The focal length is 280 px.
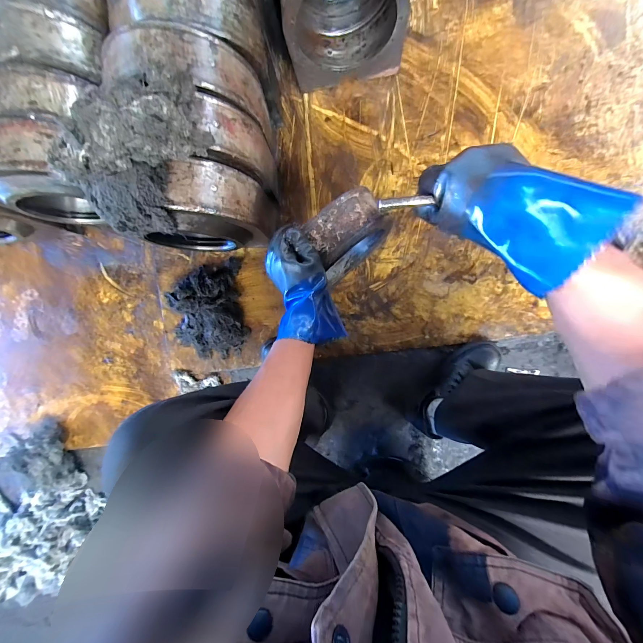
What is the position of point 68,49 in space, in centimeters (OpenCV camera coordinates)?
(-45.8, -49.3, 50.8)

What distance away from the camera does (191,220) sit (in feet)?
1.571

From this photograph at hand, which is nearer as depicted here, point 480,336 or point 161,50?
point 161,50

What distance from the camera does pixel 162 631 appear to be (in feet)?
0.550

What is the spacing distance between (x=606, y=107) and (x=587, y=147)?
3.42 inches

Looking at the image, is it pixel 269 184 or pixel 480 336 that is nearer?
pixel 269 184

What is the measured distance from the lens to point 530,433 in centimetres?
42.0

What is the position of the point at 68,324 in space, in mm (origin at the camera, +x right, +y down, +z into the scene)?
(-759, 8, 840)

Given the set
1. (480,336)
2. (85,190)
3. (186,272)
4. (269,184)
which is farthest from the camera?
(186,272)

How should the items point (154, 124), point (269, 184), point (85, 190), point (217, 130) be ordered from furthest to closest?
point (269, 184)
point (217, 130)
point (85, 190)
point (154, 124)

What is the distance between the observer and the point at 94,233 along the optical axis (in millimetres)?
811

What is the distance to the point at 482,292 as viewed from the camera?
0.699m

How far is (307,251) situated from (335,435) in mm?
531

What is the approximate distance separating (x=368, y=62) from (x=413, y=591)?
0.887m

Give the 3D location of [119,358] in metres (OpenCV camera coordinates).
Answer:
(-0.594, 0.110, 0.824)

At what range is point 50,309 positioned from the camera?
2.746ft

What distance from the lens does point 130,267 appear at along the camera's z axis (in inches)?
32.00

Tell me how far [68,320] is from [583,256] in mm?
1137

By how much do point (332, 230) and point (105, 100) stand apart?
0.337 meters

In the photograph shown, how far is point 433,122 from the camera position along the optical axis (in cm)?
67.6

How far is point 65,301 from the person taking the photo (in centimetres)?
81.7

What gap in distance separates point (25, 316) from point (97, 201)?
0.728 meters

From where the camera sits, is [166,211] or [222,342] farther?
[222,342]
